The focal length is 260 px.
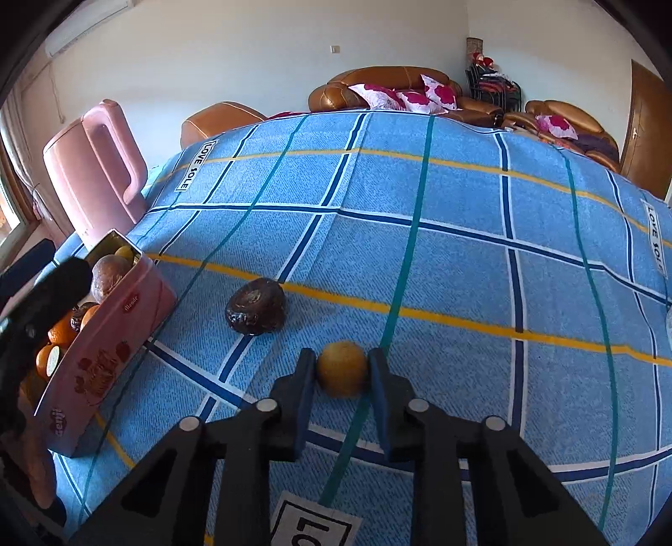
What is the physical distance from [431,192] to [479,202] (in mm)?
43

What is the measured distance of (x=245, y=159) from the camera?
27.3 cm

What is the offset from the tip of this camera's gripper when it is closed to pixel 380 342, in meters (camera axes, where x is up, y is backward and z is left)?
(0.008, -0.005, -0.021)

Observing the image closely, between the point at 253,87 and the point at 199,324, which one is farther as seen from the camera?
the point at 253,87

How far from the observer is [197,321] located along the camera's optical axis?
0.523ft

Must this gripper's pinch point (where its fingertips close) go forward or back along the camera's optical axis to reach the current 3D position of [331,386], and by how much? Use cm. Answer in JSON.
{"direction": "back", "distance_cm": 2.1}

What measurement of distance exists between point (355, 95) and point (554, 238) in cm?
226.1

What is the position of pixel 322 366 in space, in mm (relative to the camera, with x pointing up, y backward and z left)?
(-34, -111, 7)

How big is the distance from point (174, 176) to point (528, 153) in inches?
18.69

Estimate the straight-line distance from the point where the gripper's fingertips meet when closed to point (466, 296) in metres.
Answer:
0.084

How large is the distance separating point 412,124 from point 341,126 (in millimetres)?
80

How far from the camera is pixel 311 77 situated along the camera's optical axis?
5.929 ft

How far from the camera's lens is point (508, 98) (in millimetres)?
2106

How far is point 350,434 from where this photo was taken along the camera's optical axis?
105mm

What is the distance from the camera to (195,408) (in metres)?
0.118

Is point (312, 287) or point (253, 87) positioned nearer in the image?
point (312, 287)

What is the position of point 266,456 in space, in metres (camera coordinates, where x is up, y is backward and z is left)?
(-0.048, -0.061, 0.021)

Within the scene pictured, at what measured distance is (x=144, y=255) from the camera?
5.76 inches

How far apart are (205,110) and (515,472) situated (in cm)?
145.9

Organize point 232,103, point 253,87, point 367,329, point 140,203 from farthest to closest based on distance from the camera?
point 253,87, point 232,103, point 140,203, point 367,329

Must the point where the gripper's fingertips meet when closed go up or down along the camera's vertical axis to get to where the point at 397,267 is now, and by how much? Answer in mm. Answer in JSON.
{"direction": "up", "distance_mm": 50}

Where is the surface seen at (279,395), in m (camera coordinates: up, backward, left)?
(-0.038, -0.086, 0.021)

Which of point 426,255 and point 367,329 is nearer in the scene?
point 367,329

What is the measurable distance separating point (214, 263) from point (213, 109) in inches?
47.55

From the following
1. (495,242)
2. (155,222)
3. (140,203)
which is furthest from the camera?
(140,203)

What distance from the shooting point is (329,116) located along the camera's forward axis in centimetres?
26.2

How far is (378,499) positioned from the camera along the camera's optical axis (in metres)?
0.083
